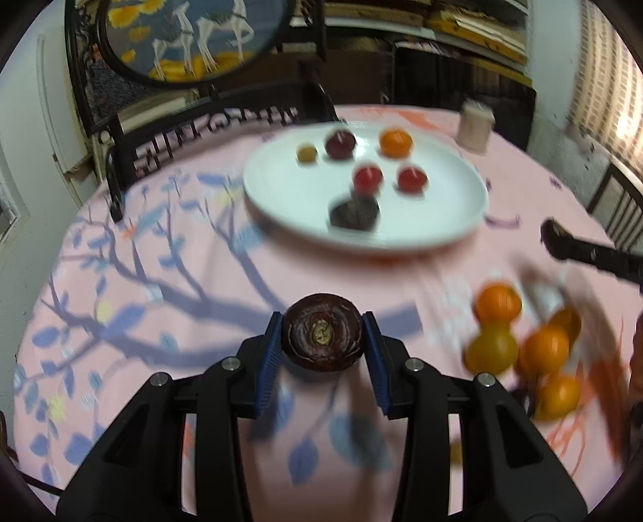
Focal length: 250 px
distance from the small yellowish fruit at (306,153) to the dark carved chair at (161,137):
0.23 metres
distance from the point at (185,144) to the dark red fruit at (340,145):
0.25 metres
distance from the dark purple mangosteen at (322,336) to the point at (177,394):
0.07 metres
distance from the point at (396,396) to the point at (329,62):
1.17 metres
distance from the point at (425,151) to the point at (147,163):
0.41 metres
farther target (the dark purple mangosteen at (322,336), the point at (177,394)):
the dark purple mangosteen at (322,336)
